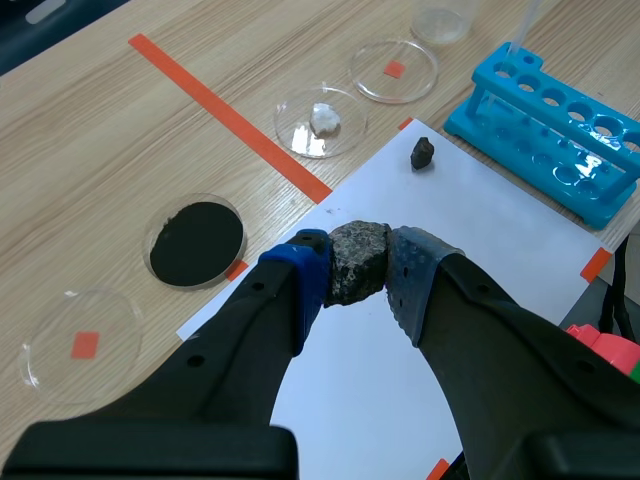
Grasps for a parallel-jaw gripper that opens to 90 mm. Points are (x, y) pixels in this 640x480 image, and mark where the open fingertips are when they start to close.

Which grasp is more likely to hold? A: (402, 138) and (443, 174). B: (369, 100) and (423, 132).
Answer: A

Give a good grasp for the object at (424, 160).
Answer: [[404, 145], [436, 171]]

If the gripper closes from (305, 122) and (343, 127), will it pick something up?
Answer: Yes

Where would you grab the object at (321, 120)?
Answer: [[299, 124], [349, 121]]

